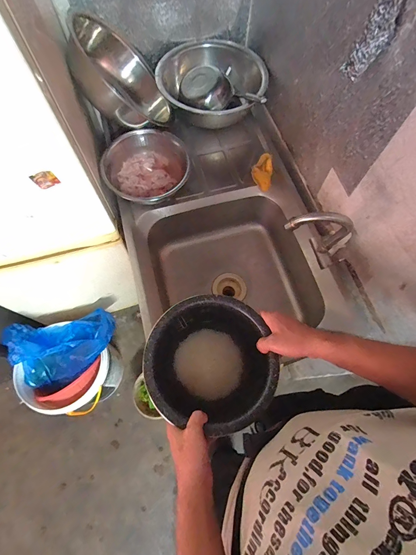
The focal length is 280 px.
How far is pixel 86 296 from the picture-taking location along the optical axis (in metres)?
1.201

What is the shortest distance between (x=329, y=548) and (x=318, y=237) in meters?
0.658

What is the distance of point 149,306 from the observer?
67.9 centimetres

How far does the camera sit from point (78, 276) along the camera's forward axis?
45.51 inches

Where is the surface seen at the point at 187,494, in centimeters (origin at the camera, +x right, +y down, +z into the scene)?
(-2.7, 28.9, 37.1)

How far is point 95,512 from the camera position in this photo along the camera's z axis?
114.8 centimetres

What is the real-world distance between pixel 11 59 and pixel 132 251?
1.385 ft

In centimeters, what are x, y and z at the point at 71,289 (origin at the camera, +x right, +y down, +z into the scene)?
(-57.3, 5.2, 117.2)

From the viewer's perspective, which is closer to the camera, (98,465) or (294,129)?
(294,129)

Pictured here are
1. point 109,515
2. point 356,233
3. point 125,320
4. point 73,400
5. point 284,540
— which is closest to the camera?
point 284,540

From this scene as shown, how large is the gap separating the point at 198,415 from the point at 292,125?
32.55 inches

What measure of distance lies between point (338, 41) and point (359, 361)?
0.650 m

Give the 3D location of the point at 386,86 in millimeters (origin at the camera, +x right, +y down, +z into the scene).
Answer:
(317, -339, 495)

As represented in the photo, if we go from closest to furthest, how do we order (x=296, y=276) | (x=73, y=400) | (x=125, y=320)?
(x=296, y=276) < (x=73, y=400) < (x=125, y=320)

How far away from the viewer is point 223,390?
1.844ft

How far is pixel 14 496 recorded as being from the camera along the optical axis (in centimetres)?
119.5

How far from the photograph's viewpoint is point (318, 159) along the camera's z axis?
2.461 ft

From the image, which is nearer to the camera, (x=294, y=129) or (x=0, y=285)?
(x=294, y=129)

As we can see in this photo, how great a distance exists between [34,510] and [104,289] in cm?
98.2

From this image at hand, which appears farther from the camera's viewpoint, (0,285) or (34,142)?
(0,285)

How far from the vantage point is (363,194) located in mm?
611

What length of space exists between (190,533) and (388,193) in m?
0.641

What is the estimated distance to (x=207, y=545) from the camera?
13.67 inches
